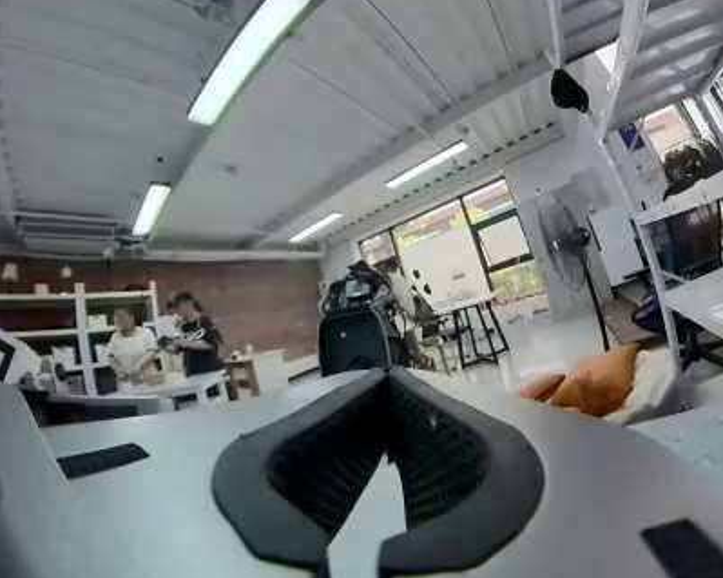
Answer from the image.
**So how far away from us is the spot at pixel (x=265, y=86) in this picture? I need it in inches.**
About 72.5 inches

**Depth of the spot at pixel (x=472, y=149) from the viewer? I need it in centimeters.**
About 371.1 centimeters

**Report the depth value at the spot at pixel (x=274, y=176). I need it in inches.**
About 132.0 inches

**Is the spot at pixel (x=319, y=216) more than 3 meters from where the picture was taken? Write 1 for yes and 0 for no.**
1

